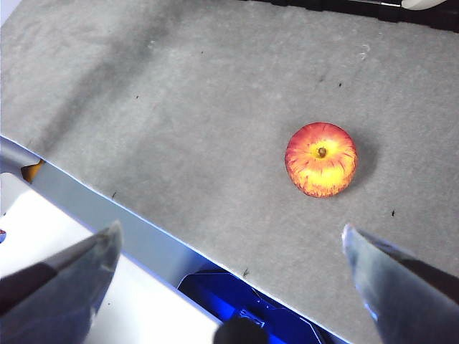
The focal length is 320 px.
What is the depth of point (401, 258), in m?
0.103
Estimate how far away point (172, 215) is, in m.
0.407
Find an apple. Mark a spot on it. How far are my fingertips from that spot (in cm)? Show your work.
Where the fingertips would meet: pixel (235, 233), depth ≈ 13.4 cm
Apple: pixel (320, 153), depth ≈ 30.8 cm
Ahead = object depth - fingertip depth = 30.8 - 13.4 = 17.4 cm
Right of the fingertips ≈ 8.2 cm
Down from the fingertips ≈ -4.2 cm
Straight-line distance = √(ahead² + right² + down²) = √(17.4² + 8.2² + (-4.2)²) = 19.7 cm
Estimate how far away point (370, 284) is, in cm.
11.4
